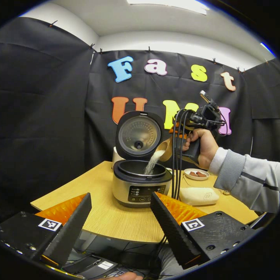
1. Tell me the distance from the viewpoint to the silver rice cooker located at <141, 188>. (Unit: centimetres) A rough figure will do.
34
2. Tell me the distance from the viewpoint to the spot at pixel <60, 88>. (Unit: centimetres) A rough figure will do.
71
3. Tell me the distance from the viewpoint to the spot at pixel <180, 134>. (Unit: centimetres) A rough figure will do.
31
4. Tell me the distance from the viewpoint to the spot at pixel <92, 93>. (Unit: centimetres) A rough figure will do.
97
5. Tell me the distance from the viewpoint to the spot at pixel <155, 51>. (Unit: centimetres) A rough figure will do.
97
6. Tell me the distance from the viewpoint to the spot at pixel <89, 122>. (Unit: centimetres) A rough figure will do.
98
